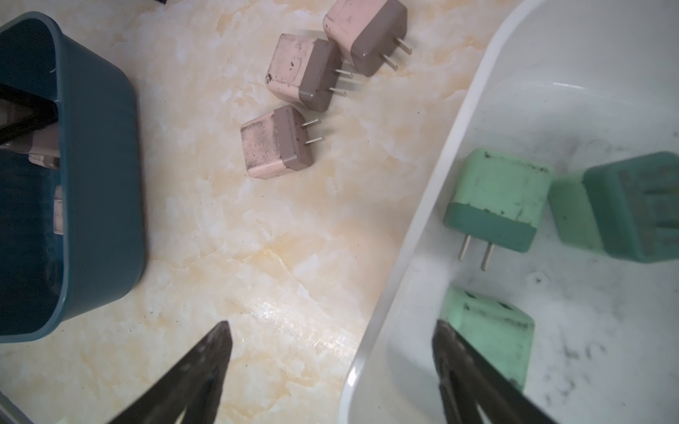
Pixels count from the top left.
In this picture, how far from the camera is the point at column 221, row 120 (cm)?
21.7cm
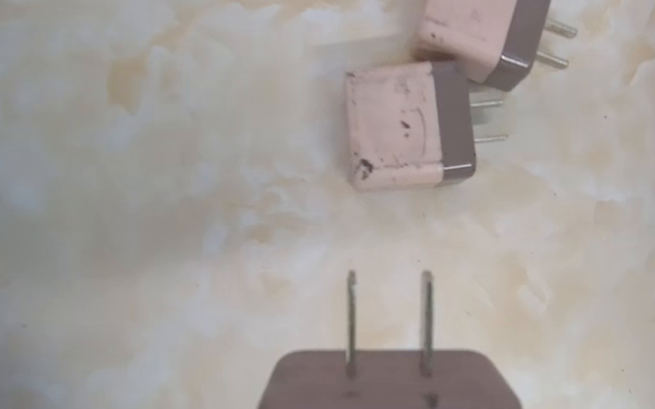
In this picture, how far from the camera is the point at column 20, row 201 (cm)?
20.1cm
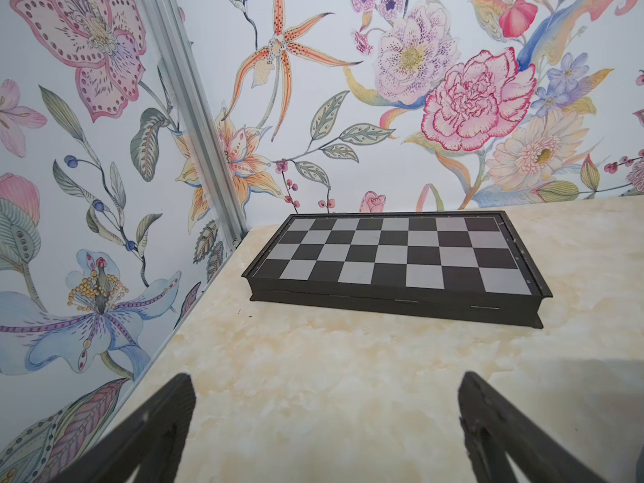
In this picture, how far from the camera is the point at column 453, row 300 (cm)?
25.9cm
